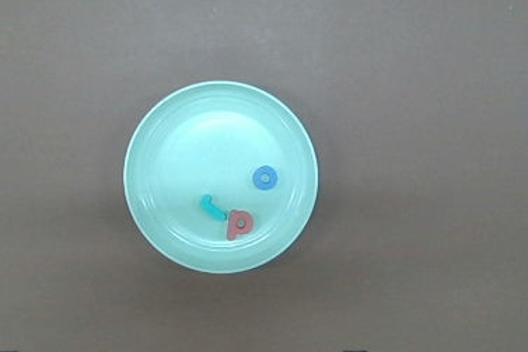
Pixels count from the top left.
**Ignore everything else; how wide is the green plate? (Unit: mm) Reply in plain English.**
Roughly 198 mm.

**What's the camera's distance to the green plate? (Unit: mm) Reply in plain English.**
It's roughly 575 mm from the lens.

